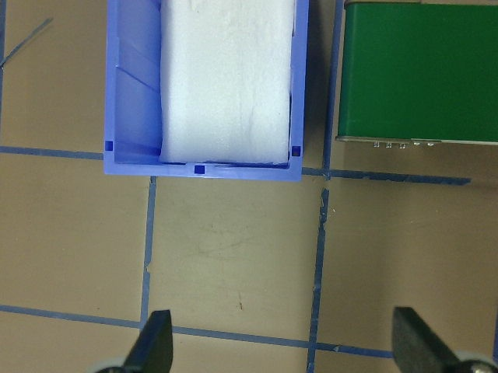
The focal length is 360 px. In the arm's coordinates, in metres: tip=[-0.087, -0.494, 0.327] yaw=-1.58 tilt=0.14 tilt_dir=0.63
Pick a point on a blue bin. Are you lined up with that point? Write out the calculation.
Blue bin: pixel (132, 127)
Going straight down, the gripper lands at: (283, 230)
Gap right in the picture ≈ -0.165 m
Gap up in the picture ≈ 0.128 m
Picture right, in the arm's axes = (cos(yaw), sin(yaw)) = (cos(-1.58), sin(-1.58)) = (-0.009, -1.000)
Picture up, in the arm's axes = (-sin(yaw), cos(yaw)) = (1.000, -0.009)
Move = gap right × picture right + gap up × picture up = -0.165 × (-0.009, -1.000) + 0.128 × (1.000, -0.009) = (0.129, 0.164) m
New position = tip + move = (-0.087, -0.494) + (0.129, 0.164) = (0.042, -0.330) m
Length of the move = √(0.129² + 0.164²) = 0.209 m
Lined up (within 0.02 m)? 0.209 ≥ 0.02, so no
